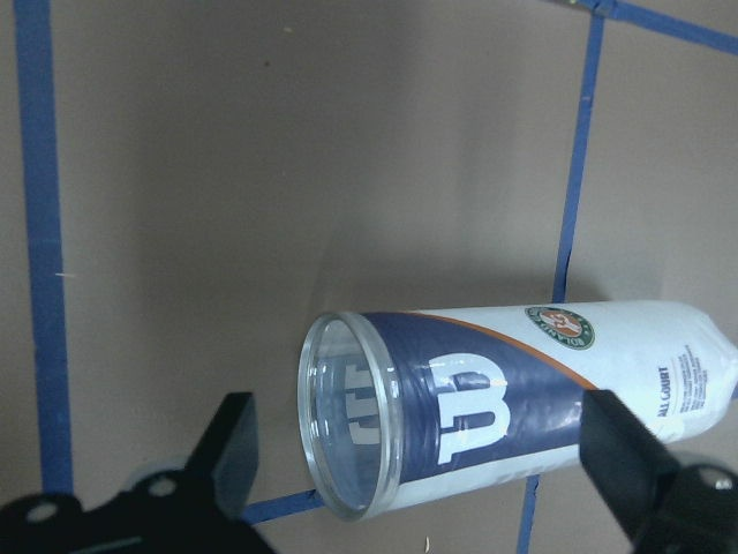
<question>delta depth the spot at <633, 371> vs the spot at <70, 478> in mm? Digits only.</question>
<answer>30</answer>
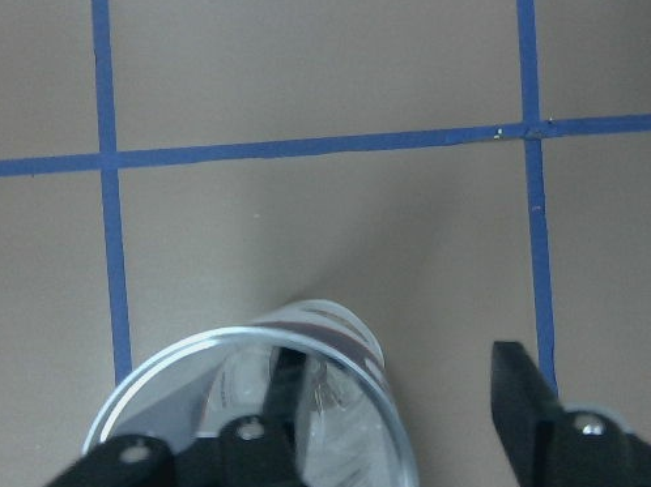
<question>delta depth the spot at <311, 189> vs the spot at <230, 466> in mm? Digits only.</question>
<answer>244</answer>
